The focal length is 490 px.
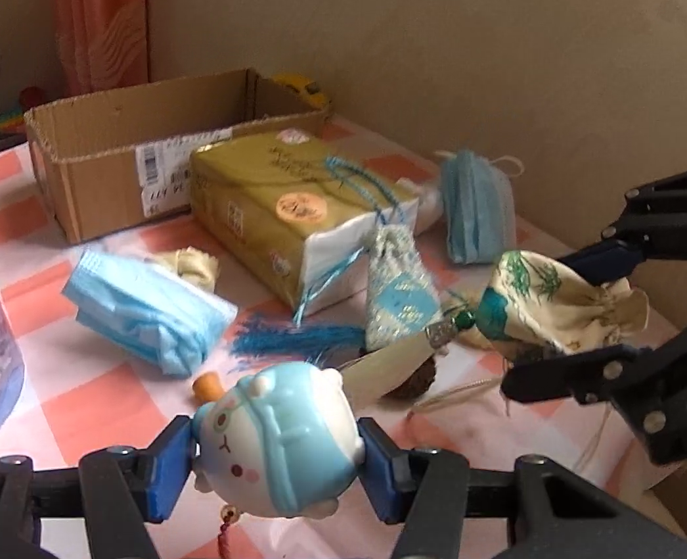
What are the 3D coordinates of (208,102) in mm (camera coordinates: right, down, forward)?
(-130, -178, 454)

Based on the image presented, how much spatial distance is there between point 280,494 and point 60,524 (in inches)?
5.06

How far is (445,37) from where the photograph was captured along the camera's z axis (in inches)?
17.20

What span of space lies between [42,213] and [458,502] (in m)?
0.389

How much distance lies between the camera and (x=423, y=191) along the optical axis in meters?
0.360

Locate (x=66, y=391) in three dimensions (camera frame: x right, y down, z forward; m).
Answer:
(-0.147, 0.059, 0.226)

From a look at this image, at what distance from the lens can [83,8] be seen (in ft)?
2.329

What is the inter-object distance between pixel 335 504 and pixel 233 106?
17.20 inches

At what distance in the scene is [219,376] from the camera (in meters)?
0.251

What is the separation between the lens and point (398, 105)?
0.511m

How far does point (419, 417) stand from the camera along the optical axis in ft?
0.815

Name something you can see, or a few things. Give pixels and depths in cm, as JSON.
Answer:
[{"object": "blue pouch", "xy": [397, 291], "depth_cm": 26.4}, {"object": "round blue-and-white squishy toy", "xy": [278, 448], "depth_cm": 12.0}, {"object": "open cardboard box", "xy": [150, 166], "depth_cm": 31.7}]

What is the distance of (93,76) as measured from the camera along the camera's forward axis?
791 mm

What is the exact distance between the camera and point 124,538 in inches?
2.37

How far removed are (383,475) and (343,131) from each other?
1.554 ft

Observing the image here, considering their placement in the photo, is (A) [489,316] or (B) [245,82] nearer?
(A) [489,316]

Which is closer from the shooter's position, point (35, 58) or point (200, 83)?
point (200, 83)

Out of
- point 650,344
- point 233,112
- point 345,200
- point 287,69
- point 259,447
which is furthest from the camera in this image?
point 287,69
